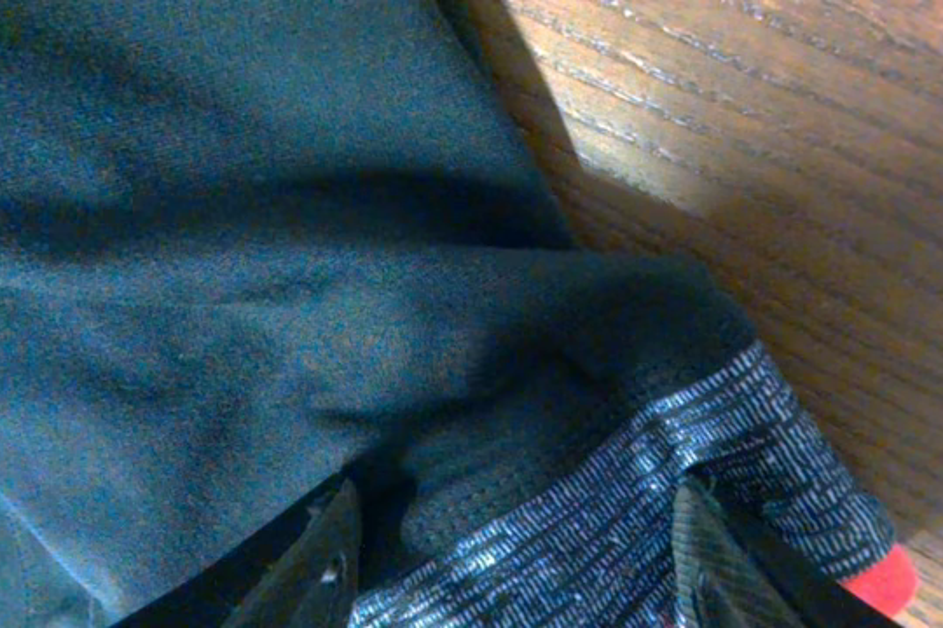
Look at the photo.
Prompt: Sideways, where's the black fabric at 289,299 compared to the fingertips? [cm] Round it.
Response: 4 to the left

Prompt: Is the black fabric at 289,299 still farther away than 4 cm along the line the tool tip is pointing?
Response: no

